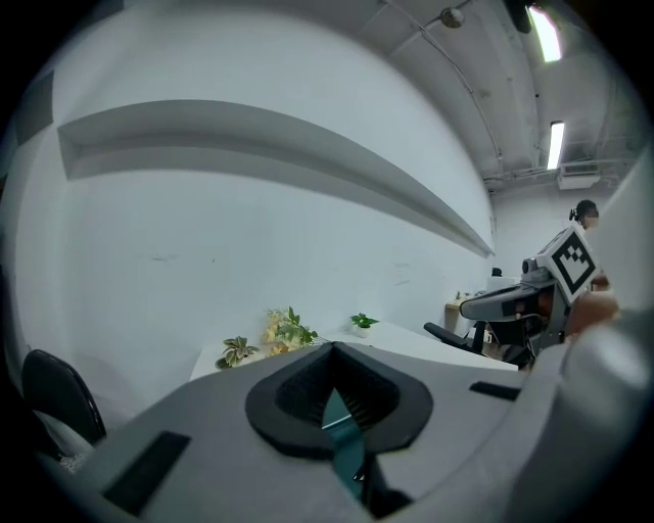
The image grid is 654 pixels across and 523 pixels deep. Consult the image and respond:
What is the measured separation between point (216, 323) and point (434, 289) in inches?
51.56

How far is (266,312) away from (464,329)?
8.116 ft

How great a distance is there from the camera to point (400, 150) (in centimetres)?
57.1

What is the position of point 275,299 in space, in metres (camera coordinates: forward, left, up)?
(0.486, 0.182, -0.124)

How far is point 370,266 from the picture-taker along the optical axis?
69.1cm

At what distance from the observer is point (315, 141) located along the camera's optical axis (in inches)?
17.81

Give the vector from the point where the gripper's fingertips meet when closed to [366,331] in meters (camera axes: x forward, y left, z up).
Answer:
(0.452, -0.131, -0.216)

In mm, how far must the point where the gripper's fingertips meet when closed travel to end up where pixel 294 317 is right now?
367

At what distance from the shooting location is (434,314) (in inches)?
41.59

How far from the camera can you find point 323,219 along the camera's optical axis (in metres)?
0.568

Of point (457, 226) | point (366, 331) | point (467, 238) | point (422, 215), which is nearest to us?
point (366, 331)

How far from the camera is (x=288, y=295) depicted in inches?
20.03

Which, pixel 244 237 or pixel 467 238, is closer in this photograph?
pixel 244 237

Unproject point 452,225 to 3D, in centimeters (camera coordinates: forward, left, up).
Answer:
(116.1, -110.0, 33.8)

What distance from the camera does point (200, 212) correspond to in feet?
1.204

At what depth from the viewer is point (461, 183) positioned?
3.300 feet

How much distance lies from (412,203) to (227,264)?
39.70 inches

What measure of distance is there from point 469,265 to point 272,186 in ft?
7.499

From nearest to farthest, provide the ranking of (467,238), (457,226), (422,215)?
(422,215), (457,226), (467,238)

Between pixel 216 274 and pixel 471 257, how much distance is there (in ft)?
8.359

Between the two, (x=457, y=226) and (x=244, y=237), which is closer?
(x=244, y=237)

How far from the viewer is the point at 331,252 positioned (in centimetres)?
58.8

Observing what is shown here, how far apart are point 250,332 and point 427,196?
3.527 ft

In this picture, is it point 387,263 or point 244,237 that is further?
point 387,263

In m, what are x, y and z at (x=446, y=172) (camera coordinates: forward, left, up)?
(0.829, -0.801, 0.629)

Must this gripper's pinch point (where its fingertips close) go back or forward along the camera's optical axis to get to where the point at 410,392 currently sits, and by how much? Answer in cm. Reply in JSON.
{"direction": "back", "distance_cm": 6.6}

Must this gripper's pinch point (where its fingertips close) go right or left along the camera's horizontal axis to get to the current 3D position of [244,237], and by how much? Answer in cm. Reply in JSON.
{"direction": "left", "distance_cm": 27.3}
